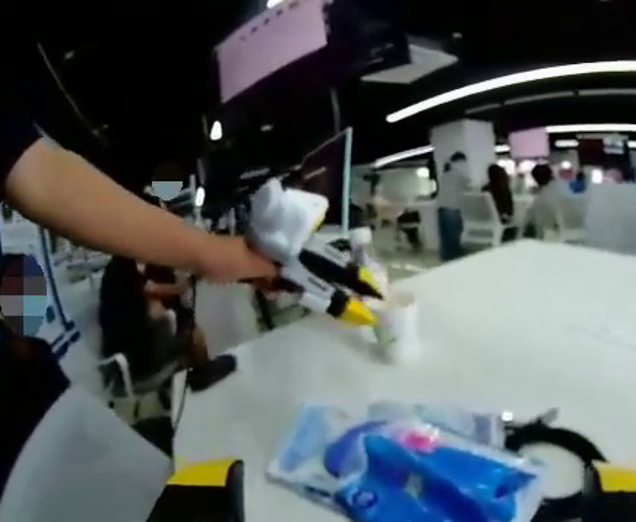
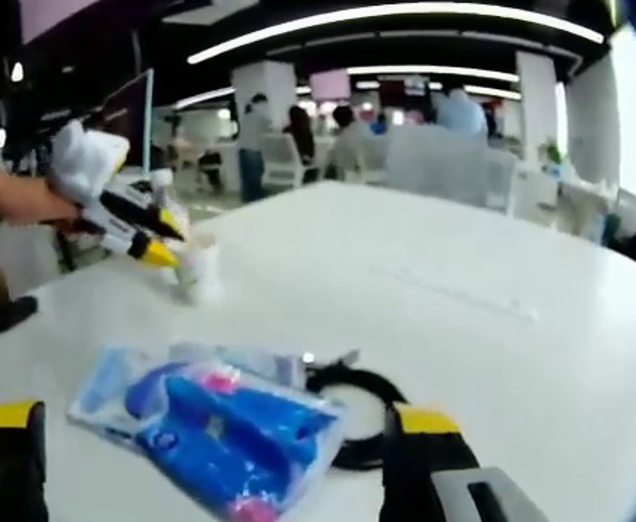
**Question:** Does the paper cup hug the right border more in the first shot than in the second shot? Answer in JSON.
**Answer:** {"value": "yes"}

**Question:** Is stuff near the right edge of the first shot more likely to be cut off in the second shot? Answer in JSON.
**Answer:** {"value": "no"}

